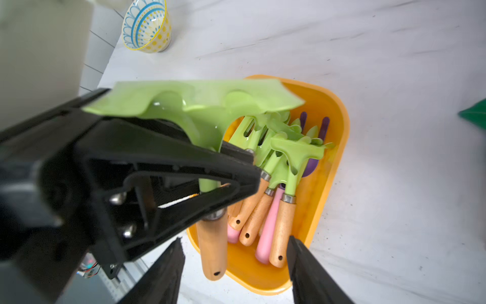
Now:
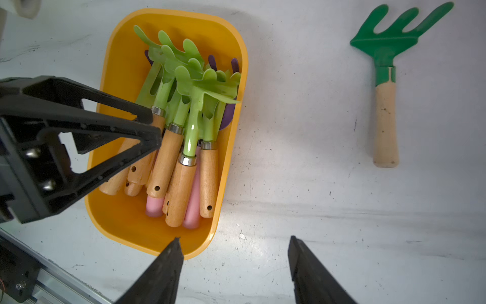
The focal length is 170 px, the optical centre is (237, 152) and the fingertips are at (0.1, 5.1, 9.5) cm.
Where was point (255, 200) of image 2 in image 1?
[329, 252]
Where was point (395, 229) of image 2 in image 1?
out of view
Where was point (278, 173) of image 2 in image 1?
[358, 231]
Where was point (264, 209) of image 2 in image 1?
[337, 263]
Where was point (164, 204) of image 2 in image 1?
[241, 235]
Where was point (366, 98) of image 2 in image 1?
[477, 173]
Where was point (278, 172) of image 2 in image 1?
[357, 230]
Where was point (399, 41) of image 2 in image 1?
out of view
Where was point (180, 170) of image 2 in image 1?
[261, 210]
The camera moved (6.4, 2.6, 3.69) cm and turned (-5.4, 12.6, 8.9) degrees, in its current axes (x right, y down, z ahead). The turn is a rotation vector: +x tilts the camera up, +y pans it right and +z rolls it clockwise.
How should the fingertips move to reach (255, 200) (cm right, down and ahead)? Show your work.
Same point in image 1: (329, 252)
Lens distortion: small
Corrected for the turn = (329, 252) rotated by (5.4, -12.6, -8.9) degrees = (293, 213)
Shift in x = 293 − 255 = 38 px
Pixels from centre = 293 − 237 = 56 px
Depth = (focal length × move right − pixels from centre × move ahead) / shift = (170 × 6.4 − 56 × 3.69) / 38 = (1088 − 206.64) / 38 = 881.36 / 38 = 23.2 cm
Right of the camera ≈ 2.5 cm
Down from the camera ≈ 6.2 cm
Offset = (right, down, depth) − fingertips = (2.5, 6.2, 23.2) − (0.1, 5.1, 9.5) = (2.4, 1.1, 13.7) cm
Between the fingers? no
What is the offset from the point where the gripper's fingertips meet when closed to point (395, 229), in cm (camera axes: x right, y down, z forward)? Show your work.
Same point in image 1: out of view, so can't triangulate
Depth by eye ≈ 21.0 cm
Right of the camera ≈ 19.6 cm
Down from the camera ≈ 8.9 cm
Offset = (right, down, depth) − fingertips = (19.6, 8.9, 21.0) − (0.1, 5.1, 9.5) = (19.5, 3.8, 11.5) cm
Between the fingers? no
